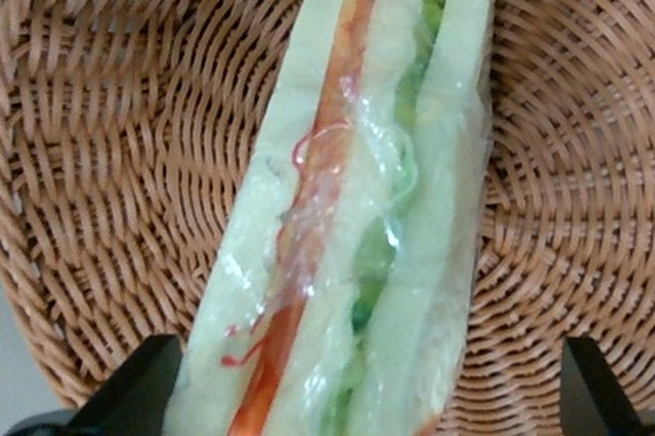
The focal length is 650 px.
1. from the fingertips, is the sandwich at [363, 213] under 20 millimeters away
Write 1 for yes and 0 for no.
0
